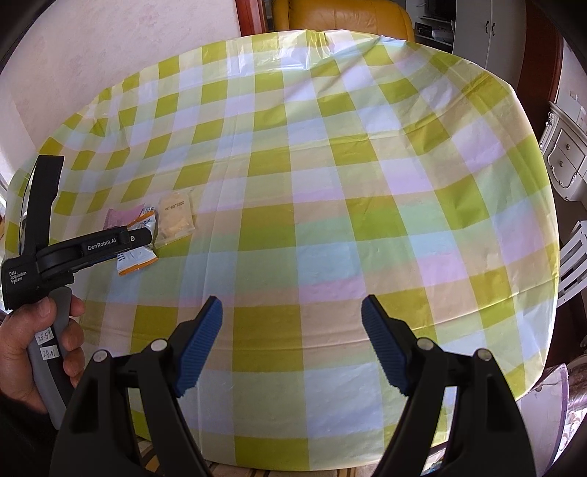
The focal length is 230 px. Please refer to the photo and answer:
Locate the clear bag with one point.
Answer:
[174, 218]

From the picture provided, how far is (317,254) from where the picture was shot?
208 millimetres

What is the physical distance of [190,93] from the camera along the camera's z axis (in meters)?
0.370

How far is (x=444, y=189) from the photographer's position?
223 mm

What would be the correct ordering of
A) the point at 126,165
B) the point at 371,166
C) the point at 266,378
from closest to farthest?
the point at 266,378 < the point at 371,166 < the point at 126,165

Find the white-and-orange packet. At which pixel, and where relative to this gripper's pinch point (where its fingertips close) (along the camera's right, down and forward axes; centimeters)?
[138, 260], offset (-17.1, -1.6, 7.8)

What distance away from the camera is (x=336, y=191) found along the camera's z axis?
0.816ft

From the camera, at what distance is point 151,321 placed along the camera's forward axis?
0.181m

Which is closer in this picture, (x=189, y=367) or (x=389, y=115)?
(x=189, y=367)

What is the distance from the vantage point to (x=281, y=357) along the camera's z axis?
159mm

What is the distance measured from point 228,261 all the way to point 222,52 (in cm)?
45.1

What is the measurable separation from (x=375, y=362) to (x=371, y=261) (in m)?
0.091

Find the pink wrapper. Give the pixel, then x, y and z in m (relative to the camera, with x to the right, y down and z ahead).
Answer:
[119, 218], at (-0.233, -0.031, 0.239)

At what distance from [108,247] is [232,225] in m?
0.131

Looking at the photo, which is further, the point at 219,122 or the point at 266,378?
the point at 219,122

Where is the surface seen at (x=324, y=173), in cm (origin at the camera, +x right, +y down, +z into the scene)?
(3.9, -8.4, 26.7)

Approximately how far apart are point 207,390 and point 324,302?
0.405ft

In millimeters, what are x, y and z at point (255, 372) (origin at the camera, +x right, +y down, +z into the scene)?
(-29, 102, 153)

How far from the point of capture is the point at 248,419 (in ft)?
0.430

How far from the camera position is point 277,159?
29.2cm
